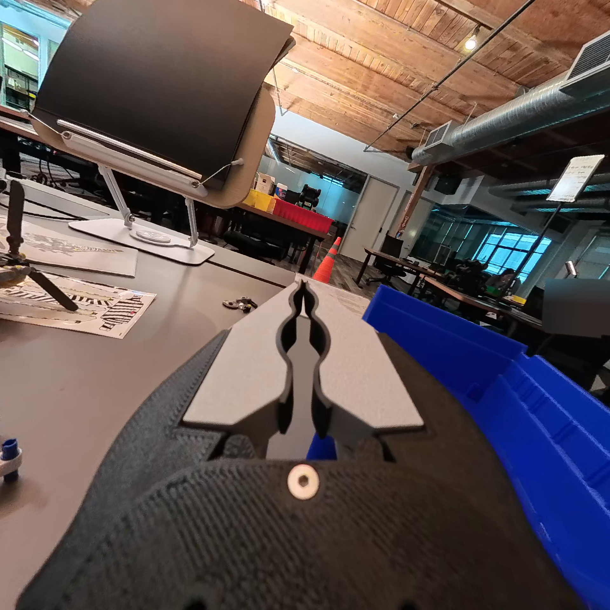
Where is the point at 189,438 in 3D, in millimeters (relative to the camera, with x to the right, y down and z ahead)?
(-27, 32, 61)

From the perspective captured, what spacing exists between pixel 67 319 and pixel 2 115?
2.82m

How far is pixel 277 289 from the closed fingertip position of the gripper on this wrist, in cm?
38.5

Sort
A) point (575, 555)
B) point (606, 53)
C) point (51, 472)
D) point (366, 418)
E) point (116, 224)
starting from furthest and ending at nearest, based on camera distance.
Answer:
point (606, 53) > point (116, 224) > point (575, 555) > point (51, 472) > point (366, 418)

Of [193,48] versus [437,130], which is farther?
[437,130]

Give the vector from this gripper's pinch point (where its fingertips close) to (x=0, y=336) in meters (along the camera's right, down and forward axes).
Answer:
(-0.232, 0.038, 0.042)

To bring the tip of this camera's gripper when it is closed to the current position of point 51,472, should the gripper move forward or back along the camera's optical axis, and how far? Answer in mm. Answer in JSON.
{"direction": "back", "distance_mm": 21}

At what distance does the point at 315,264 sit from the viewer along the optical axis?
494.3cm

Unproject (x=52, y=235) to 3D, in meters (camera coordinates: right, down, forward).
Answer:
(-0.374, -0.103, 0.379)

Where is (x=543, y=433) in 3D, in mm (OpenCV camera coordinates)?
(231, 125, 248)

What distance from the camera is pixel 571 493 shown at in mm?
201

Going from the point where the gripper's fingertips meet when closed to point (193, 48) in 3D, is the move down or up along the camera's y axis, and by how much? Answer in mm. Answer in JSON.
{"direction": "up", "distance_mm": 431}

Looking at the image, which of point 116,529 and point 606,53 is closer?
point 116,529

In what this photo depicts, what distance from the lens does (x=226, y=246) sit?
3688 millimetres

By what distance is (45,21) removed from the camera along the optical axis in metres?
4.85

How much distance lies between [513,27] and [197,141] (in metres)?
3.82

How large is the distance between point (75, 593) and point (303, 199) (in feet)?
7.32

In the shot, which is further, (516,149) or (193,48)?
(516,149)

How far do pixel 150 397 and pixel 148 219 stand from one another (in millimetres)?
3186

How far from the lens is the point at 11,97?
15.449 ft

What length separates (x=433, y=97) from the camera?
4394mm

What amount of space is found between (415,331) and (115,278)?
426 millimetres

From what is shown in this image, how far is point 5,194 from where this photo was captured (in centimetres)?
47.2

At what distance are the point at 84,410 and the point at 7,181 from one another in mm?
661

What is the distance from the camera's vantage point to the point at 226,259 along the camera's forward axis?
0.59m

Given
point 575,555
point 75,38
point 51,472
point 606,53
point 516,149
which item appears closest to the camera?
point 51,472

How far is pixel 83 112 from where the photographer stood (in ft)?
1.28
